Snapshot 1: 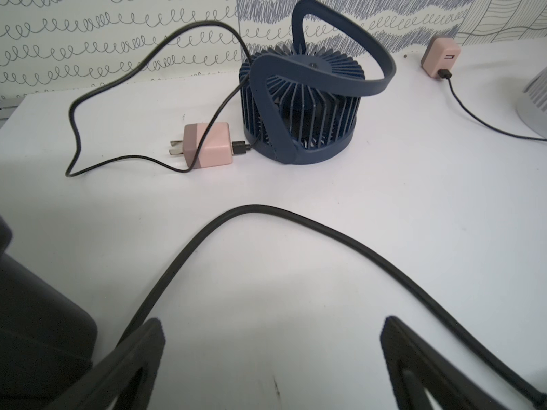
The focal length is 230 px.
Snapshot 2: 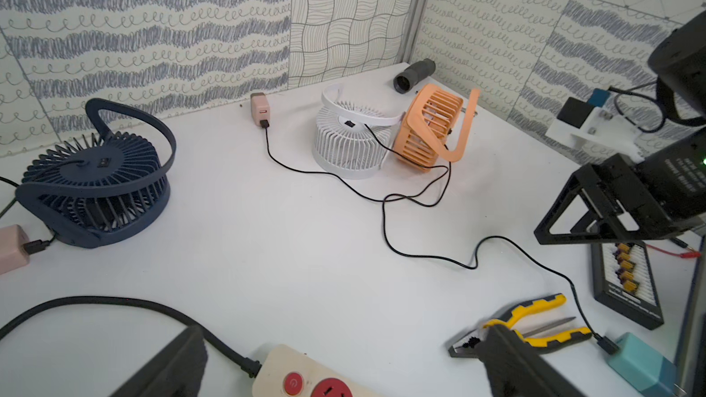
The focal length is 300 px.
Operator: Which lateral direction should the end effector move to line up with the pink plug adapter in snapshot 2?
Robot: left
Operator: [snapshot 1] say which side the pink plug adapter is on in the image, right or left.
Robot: right
